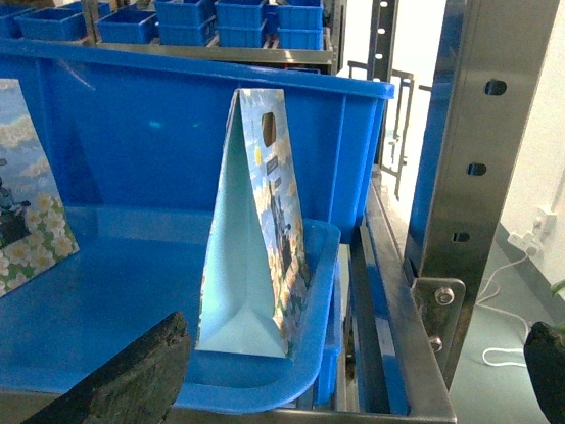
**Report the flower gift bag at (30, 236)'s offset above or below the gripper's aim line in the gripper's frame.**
It's 0.098 m down.

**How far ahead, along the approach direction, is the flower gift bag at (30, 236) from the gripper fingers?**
Something like 0.208 m.

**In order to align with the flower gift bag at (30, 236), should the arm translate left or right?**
left

